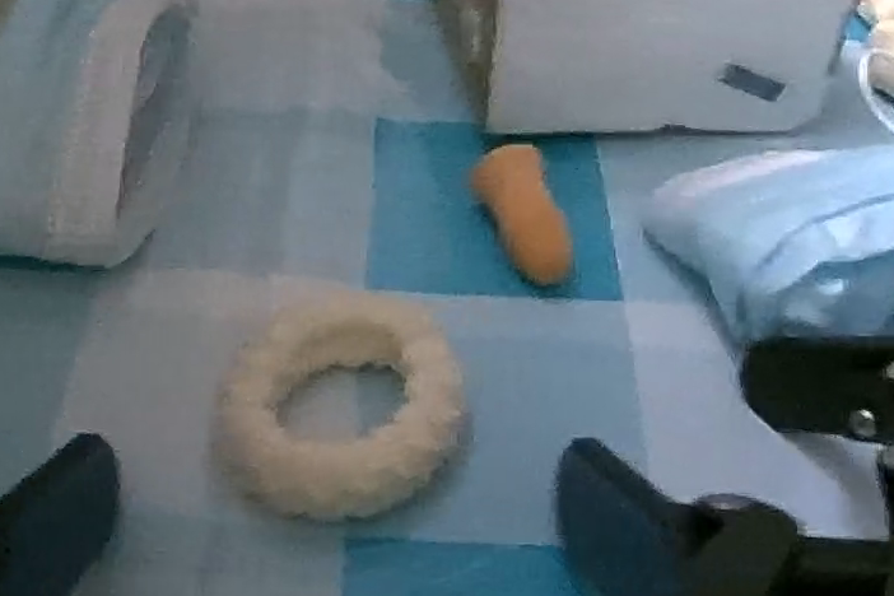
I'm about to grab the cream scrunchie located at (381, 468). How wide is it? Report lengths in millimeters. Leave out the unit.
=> 43
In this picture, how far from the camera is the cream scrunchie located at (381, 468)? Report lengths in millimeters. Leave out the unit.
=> 152
